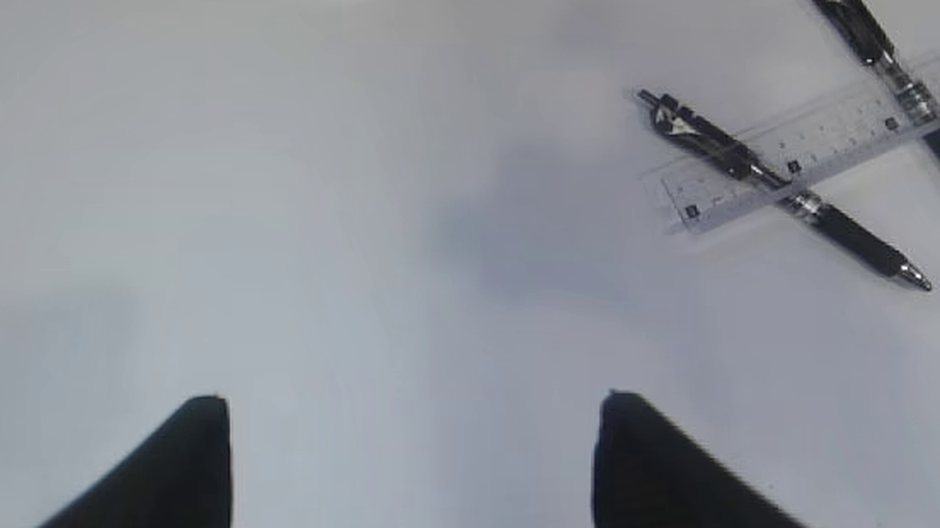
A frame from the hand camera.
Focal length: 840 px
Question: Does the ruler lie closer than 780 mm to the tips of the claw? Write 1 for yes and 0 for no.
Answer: 1

